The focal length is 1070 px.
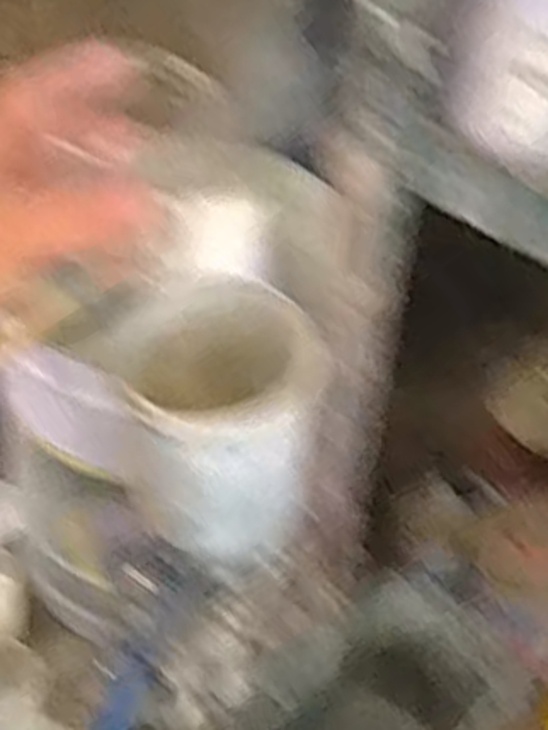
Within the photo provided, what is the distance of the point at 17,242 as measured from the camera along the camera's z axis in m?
0.407

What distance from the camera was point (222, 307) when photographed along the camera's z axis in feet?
1.724

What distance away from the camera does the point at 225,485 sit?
49.2 cm

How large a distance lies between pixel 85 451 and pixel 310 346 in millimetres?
300

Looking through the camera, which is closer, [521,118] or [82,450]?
[521,118]

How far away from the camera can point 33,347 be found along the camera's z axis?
0.672 meters

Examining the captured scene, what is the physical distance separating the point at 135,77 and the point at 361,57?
11.4 centimetres

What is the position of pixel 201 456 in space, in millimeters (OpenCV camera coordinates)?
(-32, 41, 472)

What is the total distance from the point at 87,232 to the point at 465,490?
0.477m

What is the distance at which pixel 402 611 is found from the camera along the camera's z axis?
0.690 metres

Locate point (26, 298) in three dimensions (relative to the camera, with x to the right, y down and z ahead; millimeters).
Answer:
(-157, -41, 675)

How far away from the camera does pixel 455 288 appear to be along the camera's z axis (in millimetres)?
1290

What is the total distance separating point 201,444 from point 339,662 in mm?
297

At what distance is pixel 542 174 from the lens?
48.1cm

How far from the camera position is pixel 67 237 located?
41.1 cm

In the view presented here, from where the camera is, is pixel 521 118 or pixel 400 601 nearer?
pixel 521 118

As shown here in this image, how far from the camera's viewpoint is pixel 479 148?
48.4 cm

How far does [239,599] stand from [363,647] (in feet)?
0.304

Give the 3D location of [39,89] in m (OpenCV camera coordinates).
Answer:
(-0.093, -0.108, 0.434)

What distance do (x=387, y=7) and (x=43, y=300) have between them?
0.297 metres
